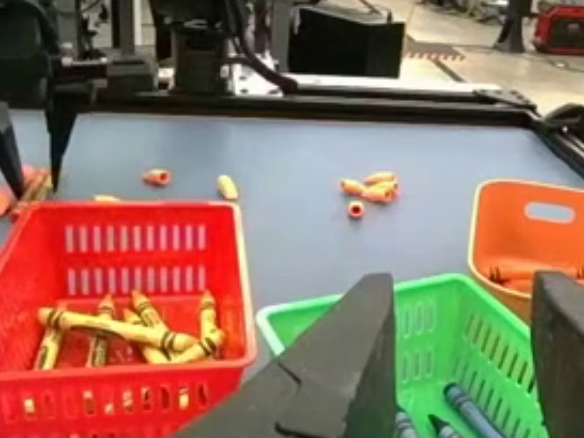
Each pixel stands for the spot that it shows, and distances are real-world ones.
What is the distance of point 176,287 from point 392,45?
2009 mm

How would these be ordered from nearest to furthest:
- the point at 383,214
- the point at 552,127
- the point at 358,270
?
the point at 358,270 → the point at 383,214 → the point at 552,127

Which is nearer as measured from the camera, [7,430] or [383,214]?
[7,430]

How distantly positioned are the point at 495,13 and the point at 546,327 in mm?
5356

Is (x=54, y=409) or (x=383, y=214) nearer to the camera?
(x=54, y=409)

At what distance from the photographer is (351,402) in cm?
6.7

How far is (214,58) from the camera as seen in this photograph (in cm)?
71.9

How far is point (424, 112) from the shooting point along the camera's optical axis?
0.77 meters

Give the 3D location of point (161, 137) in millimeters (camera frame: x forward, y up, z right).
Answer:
(677, 77, -120)

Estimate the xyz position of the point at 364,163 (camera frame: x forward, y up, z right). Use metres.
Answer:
(0.641, 0.052, 0.069)

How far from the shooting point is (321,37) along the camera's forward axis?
2318mm

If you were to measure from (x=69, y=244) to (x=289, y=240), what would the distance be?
0.15m

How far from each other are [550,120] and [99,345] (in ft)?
1.80

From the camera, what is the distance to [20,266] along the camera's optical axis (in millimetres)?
359

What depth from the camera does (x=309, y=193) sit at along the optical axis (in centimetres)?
57.3

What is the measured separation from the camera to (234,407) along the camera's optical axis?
0.222 ft

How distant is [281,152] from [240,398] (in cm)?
59.5

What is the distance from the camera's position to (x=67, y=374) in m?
0.27

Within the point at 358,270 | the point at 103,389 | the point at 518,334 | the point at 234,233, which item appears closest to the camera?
the point at 103,389

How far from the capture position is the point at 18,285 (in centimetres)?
35.3

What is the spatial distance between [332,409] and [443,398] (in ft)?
0.96

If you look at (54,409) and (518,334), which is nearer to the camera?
(54,409)

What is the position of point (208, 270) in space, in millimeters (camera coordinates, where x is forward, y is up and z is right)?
(413, -29, -46)
